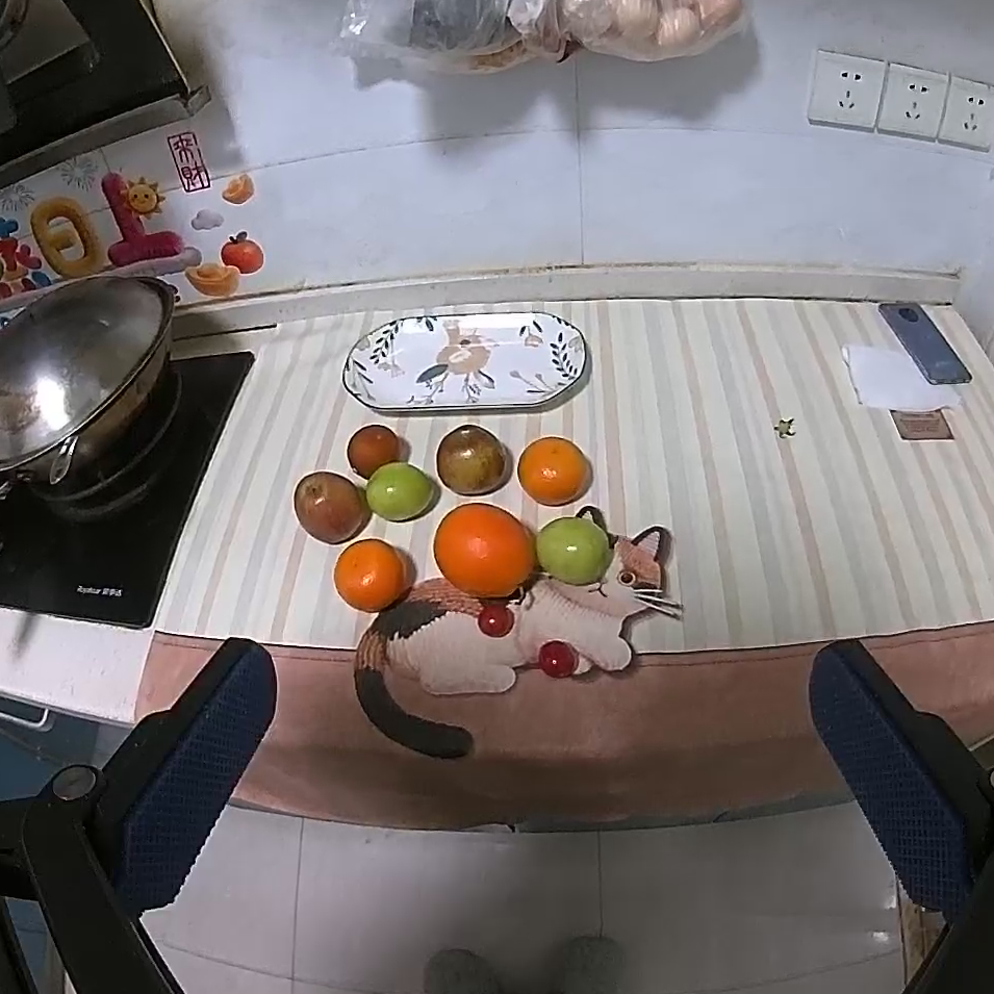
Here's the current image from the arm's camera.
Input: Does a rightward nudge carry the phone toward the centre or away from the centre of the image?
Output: Away from the centre
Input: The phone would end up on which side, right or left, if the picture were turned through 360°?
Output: Right
